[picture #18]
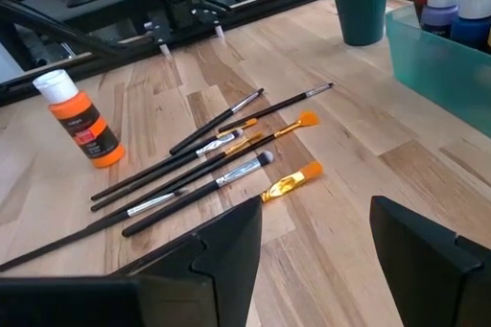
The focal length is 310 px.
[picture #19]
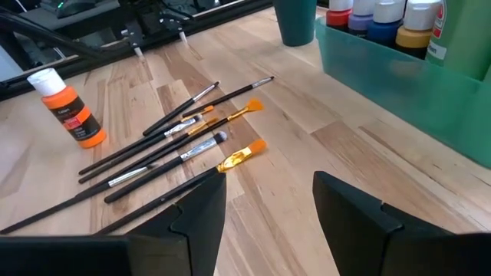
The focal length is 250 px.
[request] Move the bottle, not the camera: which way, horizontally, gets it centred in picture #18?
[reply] right
